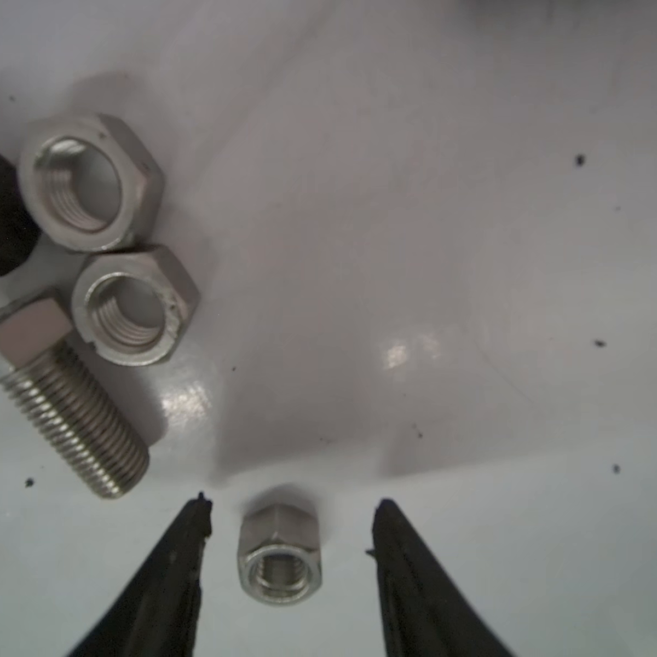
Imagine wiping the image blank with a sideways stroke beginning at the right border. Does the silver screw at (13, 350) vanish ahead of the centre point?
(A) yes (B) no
B
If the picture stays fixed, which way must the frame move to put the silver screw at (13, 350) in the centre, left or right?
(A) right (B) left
B
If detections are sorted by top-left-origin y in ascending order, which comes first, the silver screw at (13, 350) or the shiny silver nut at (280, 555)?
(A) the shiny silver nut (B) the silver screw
B
